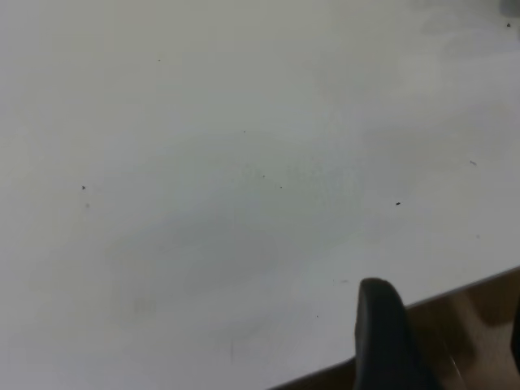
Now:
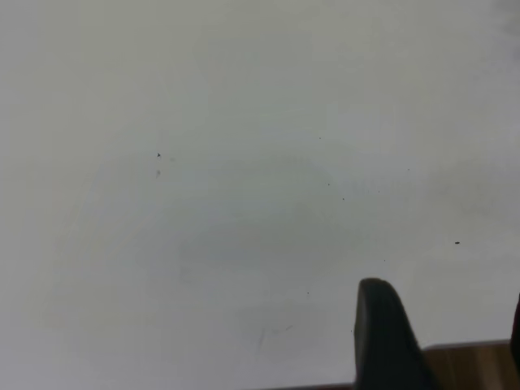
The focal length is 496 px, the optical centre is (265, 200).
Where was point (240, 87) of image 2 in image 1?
[142, 89]
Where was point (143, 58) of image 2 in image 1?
[30, 78]
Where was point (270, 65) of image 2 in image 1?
[169, 60]
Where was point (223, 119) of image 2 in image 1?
[132, 127]
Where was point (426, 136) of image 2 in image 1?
[339, 102]
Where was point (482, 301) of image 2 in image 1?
[423, 253]
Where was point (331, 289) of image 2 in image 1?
[279, 276]
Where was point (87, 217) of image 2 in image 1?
[8, 263]
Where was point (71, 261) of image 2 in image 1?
[2, 313]
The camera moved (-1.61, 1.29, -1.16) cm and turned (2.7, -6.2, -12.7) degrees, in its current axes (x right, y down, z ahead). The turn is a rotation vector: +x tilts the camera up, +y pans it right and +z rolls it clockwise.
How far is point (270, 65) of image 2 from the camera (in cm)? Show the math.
Match in image 1: (169, 60)
Lens distortion: small
Without the rotation = (169, 60) rotated by (-2.7, 6.2, 12.7) degrees = (254, 75)
Shift in x = 254 - 270 = -16 px
Pixels from centre = 254 - 265 = -11 px
Depth = (focal length * move right - pixels from centre * move ahead) / shift = (496 * (-1.61) - (-11) * (-1.16)) / (-16) = (-798.56 - 12.76) / (-16) = -811.32 / (-16) = 50.7 cm
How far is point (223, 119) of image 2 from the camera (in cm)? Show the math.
Match in image 1: (132, 127)
Lens distortion: small
Without the rotation = (132, 127) rotated by (-2.7, 6.2, 12.7) degrees = (204, 131)
Shift in x = 204 - 223 = -19 px
Pixels from centre = 204 - 265 = -61 px
Depth = (focal length * move right - pixels from centre * move ahead) / shift = (496 * (-1.61) - (-61) * (-1.16)) / (-19) = (-798.56 - 70.76) / (-19) = -869.32 / (-19) = 45.8 cm
